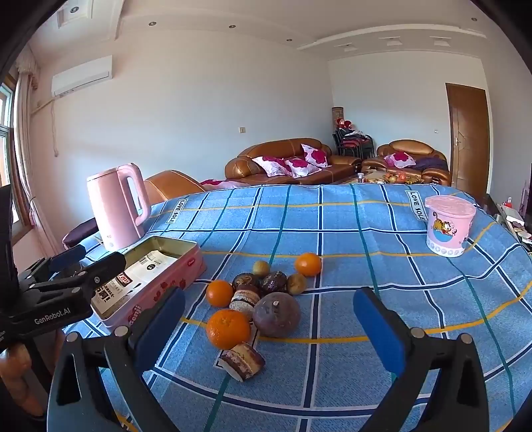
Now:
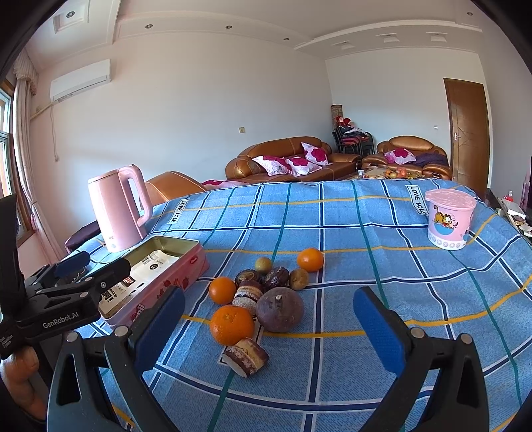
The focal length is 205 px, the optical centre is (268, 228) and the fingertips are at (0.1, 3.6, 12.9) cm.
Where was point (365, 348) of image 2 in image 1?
[360, 355]
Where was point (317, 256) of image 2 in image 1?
[315, 260]
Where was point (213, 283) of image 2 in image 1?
[210, 285]
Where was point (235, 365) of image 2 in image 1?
[231, 369]
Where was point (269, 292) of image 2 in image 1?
[266, 297]
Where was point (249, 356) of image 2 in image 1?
[245, 360]
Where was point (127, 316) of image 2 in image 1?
[124, 317]
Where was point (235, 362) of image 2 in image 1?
[231, 367]
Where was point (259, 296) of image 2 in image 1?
[256, 301]
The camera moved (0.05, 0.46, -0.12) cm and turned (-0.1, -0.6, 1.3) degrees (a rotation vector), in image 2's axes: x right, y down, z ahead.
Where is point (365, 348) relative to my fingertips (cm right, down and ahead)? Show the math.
Match in image 1: (360, 355)
Lens distortion: too large to triangulate
Estimated depth: about 15.5 cm
Right of the camera: about 9.3 cm
Down from the camera: about 11.5 cm
From the fingertips = (right, down, depth) - fingertips = (9.3, 11.5, 15.5) - (0.1, 3.6, 12.9) = (9.2, 7.9, 2.6) cm
Between the fingers? no
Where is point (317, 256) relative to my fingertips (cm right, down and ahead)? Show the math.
Match in image 1: (315, 260)
Lens distortion: small
Corrected for the turn = (315, 260) rotated by (0.1, 0.6, -1.3) degrees = (318, 259)
Shift in y = 259 - 256 = 3 px, too small to triangulate
Estimated depth: about 27.6 cm
Right of the camera: about 6.8 cm
Down from the camera: about 3.8 cm
From the fingertips = (right, down, depth) - fingertips = (6.8, 3.8, 27.6) - (0.1, 3.6, 12.9) = (6.7, 0.2, 14.7) cm
Between the fingers? no
